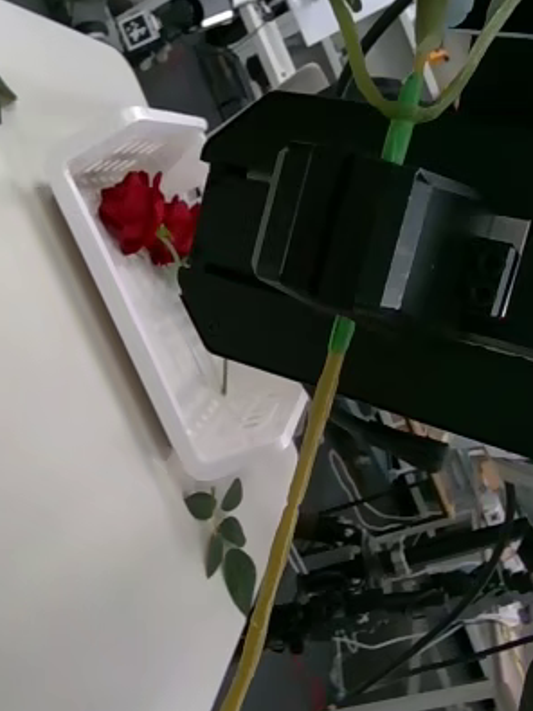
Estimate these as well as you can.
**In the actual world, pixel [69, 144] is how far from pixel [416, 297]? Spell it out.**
five hundred ninety-nine millimetres

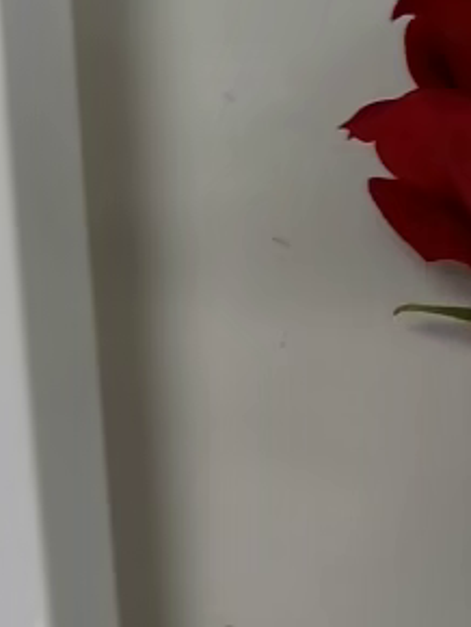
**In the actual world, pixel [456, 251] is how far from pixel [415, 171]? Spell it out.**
sixteen millimetres

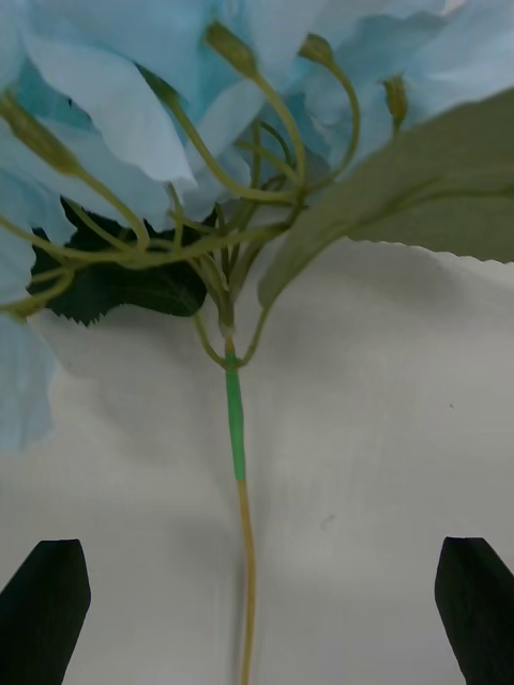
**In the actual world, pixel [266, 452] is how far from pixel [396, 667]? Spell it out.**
one hundred three millimetres

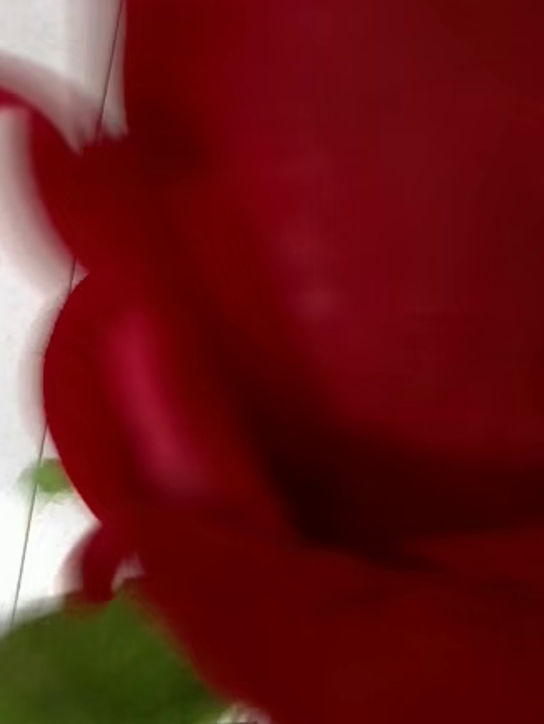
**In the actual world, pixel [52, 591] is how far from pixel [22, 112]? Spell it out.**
seventy-four millimetres

